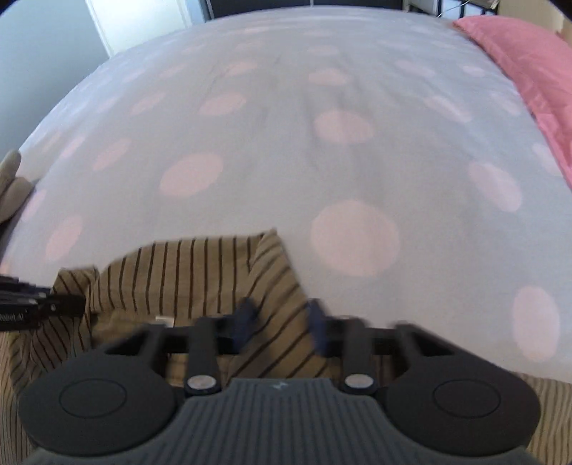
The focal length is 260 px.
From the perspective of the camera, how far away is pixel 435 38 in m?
0.479

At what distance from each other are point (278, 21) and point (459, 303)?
831 mm

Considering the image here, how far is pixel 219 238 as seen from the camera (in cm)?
21.0

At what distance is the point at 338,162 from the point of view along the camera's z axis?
0.252 meters

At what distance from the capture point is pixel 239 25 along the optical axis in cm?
63.1

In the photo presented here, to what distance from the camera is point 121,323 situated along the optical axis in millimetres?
168

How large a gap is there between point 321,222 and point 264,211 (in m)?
0.050

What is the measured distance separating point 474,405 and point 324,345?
0.181 ft

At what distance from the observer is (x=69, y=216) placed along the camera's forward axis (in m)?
0.270

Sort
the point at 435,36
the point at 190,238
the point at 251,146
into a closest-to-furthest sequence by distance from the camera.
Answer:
the point at 190,238
the point at 251,146
the point at 435,36

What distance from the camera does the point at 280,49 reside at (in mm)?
446

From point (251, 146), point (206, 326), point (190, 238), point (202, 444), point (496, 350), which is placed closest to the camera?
point (202, 444)

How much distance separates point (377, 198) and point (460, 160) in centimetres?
12.6

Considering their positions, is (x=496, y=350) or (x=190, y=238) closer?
(x=496, y=350)

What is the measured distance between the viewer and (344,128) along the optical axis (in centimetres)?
28.0

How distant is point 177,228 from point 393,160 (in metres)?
0.221

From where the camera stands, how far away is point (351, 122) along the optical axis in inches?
11.24

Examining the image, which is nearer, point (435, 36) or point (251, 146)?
point (251, 146)

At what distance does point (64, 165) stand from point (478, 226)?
0.597 metres

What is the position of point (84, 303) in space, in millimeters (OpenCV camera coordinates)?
(-163, 52, 172)

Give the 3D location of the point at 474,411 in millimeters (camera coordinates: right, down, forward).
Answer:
(43, 38, 38)

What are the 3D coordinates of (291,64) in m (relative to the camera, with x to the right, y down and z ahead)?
(0.017, -0.307, 0.396)

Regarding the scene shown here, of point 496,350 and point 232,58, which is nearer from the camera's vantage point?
point 496,350
